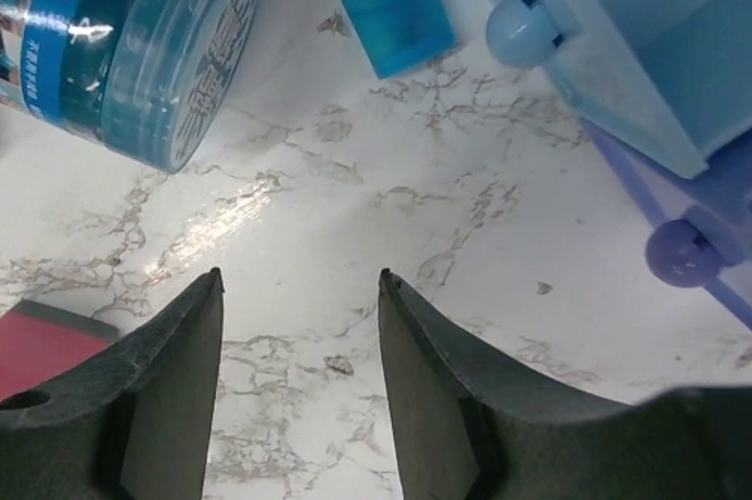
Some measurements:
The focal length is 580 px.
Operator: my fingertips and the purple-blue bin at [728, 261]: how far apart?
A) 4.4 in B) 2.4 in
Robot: A
